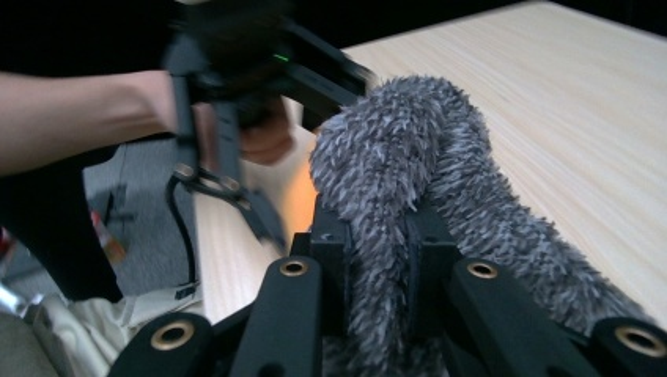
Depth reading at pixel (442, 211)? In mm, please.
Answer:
91
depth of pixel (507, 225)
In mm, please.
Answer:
89
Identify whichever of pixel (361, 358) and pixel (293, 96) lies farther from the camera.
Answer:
pixel (293, 96)
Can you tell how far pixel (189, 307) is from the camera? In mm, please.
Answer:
345
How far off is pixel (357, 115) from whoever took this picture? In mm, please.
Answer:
93
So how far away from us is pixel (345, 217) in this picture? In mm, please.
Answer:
84
